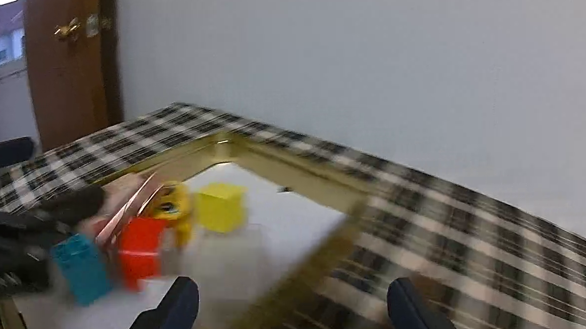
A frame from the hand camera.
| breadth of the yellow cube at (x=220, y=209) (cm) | 3.9 |
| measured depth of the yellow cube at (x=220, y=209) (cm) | 22.3 |
